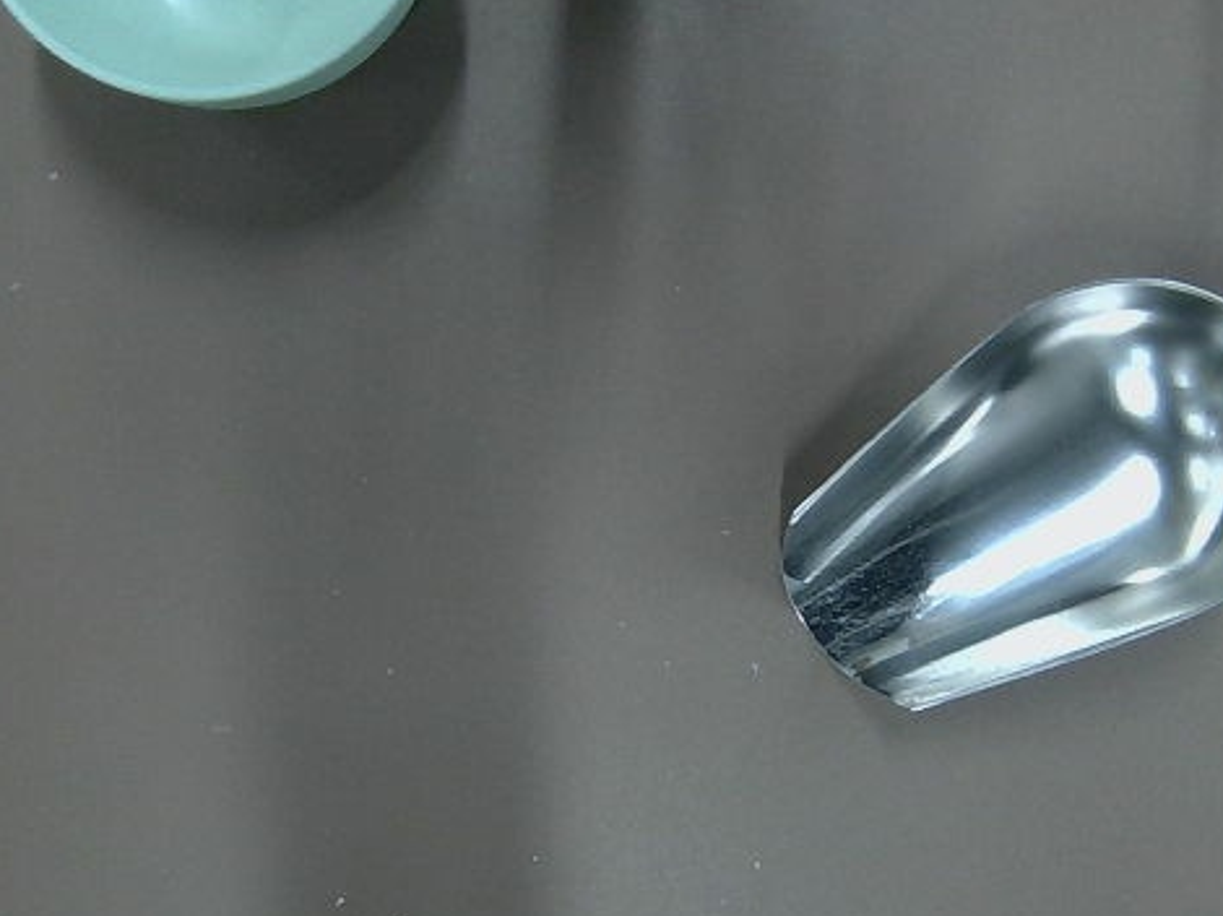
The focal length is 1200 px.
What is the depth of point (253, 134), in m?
0.377
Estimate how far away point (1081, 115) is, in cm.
36.6
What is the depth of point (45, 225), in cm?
38.0
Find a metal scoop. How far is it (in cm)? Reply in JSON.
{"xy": [1102, 472], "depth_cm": 34.8}
